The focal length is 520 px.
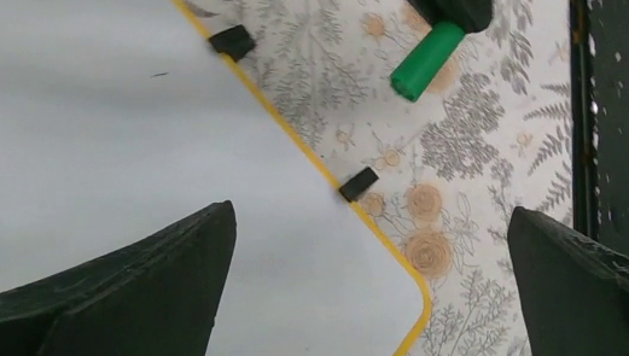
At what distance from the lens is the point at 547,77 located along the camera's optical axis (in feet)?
1.253

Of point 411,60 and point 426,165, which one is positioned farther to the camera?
point 426,165

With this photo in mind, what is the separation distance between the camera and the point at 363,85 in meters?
0.405

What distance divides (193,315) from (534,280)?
0.081 metres

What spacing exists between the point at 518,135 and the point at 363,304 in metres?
0.176

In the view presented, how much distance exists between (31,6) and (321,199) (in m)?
0.219

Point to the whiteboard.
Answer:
(42,104)

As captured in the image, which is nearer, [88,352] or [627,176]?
[88,352]

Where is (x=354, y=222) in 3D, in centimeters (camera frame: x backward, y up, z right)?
(-37.3, -3.2, 3.0)

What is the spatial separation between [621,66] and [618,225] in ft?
0.402

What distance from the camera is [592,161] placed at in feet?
1.243

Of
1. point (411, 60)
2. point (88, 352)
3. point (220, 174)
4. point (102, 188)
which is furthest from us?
point (220, 174)

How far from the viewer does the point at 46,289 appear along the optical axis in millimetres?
99

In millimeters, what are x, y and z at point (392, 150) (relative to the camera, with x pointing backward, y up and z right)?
(-403, 22, 62)

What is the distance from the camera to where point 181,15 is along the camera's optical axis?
1.288ft

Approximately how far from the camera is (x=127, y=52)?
0.357m

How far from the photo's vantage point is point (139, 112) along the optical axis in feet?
1.136

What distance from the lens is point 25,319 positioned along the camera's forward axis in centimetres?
7.4
